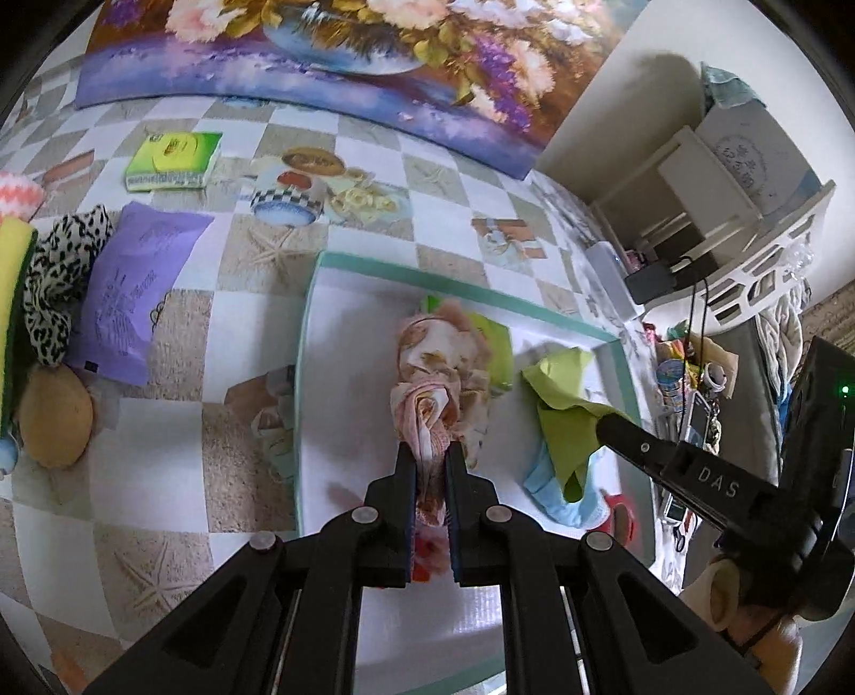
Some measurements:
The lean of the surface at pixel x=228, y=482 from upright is 90°.
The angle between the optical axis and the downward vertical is 38°.
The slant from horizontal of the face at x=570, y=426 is 84°.
